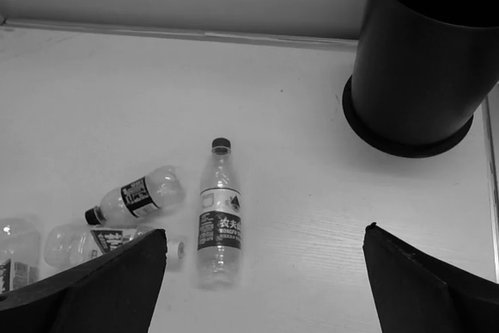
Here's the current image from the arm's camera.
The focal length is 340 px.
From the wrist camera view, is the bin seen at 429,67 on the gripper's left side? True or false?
False

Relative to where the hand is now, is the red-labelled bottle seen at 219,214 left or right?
Left

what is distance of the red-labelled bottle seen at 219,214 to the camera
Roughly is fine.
490 millimeters

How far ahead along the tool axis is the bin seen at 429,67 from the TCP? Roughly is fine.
293 millimeters

